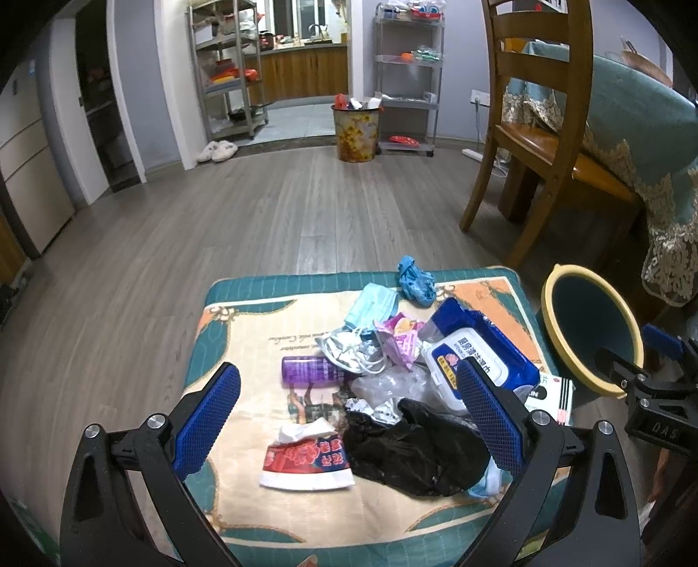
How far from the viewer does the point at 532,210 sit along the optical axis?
99.1 cm

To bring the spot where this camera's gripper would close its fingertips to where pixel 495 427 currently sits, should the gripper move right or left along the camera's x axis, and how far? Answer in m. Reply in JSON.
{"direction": "right", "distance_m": 0.049}

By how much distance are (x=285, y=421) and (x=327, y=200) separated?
0.891 m

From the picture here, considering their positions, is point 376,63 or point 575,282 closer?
point 575,282

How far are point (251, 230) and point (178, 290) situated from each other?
331mm

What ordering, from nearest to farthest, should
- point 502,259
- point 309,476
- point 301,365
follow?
1. point 309,476
2. point 301,365
3. point 502,259

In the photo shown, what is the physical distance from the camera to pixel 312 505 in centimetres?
20.2

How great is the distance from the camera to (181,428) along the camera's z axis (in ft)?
0.205

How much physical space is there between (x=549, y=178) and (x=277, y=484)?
2.200ft

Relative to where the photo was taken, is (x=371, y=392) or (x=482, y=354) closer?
(x=482, y=354)

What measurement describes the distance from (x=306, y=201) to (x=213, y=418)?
101.7 cm

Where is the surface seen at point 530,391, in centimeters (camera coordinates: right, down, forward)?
(14.9, 8.6, 17.3)

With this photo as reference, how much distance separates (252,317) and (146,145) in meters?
1.805

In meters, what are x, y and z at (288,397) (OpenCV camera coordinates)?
(-0.071, 0.126, 0.286)

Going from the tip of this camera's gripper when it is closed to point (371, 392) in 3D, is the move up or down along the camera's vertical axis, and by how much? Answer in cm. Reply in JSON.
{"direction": "down", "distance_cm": 7.1}

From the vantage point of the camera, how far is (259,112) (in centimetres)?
195.7

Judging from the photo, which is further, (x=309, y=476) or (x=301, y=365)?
(x=301, y=365)

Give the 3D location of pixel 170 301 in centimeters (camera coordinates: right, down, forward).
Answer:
(-54.0, 4.1, 67.9)

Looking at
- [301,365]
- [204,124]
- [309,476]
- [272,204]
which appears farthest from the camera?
[204,124]

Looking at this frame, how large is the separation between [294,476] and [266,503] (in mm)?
52

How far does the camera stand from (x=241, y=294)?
0.383 meters

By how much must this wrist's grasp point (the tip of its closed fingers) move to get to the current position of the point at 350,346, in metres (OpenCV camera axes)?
(0.001, 0.030, 0.162)

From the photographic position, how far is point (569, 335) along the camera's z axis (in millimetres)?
296

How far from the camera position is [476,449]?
16.7 cm

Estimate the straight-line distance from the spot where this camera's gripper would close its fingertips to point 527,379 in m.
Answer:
0.157

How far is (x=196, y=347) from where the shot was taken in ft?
1.067

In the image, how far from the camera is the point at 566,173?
0.358m
